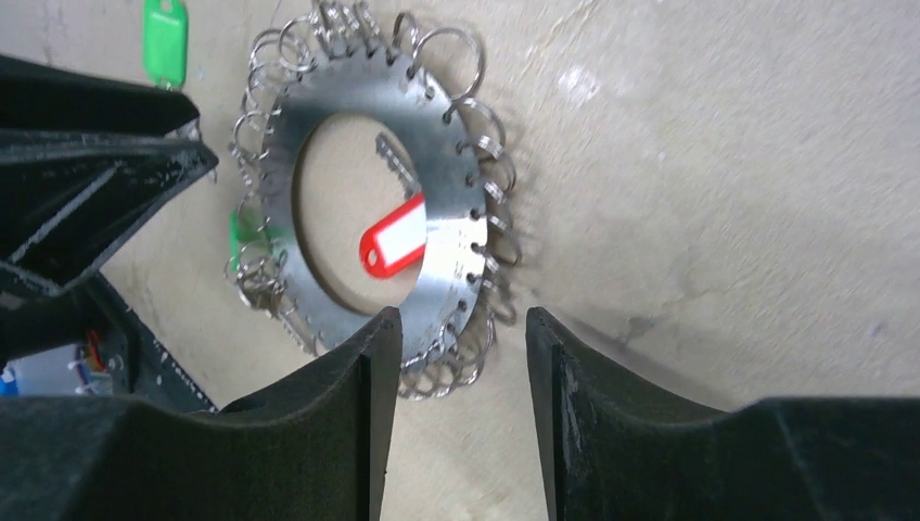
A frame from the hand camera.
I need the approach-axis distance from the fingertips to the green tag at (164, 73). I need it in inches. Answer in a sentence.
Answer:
To be level with the green tag at (164, 73), the gripper must still advance 7 in.
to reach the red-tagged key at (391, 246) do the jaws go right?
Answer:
No
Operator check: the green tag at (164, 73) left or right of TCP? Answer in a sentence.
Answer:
Aligning the TCP with the green tag at (164, 73) requires a shift to the left.
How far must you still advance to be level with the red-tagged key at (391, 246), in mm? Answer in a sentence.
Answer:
For the fingertips to be even with the red-tagged key at (391, 246), the arm must advance 43 mm.
